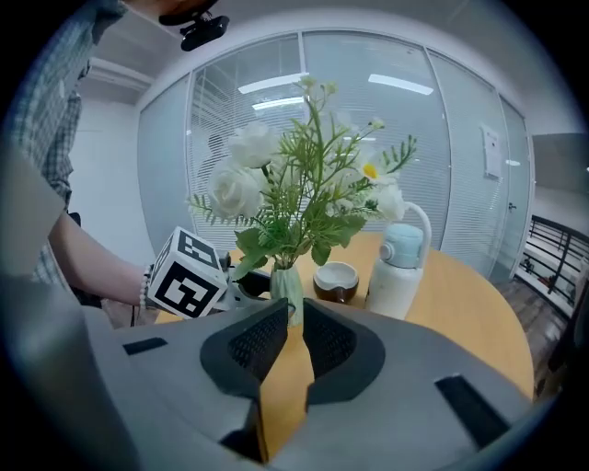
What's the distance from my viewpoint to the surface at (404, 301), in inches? Looks like 6.7 inches.
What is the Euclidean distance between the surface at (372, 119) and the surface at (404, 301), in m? Somewhere around 1.026 metres.
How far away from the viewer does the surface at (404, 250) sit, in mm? 160 millimetres.
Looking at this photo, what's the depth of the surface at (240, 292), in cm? Roughly 16.5 centimetres from the viewpoint.
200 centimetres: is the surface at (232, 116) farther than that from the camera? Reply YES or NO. NO
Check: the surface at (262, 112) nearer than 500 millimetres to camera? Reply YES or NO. NO
